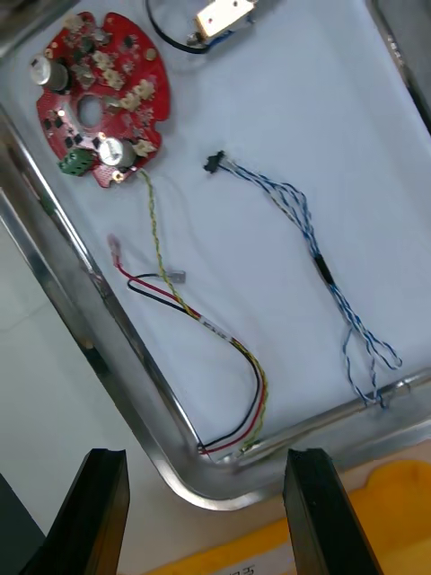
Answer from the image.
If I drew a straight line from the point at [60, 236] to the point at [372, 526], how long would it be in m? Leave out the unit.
0.257
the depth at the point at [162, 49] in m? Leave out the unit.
0.205
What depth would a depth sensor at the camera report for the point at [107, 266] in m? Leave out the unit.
0.237
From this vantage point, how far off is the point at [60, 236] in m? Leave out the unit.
0.226
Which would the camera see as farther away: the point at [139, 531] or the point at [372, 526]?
point at [139, 531]
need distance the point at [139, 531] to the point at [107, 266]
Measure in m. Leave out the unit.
0.211
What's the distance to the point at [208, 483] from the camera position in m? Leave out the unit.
0.234
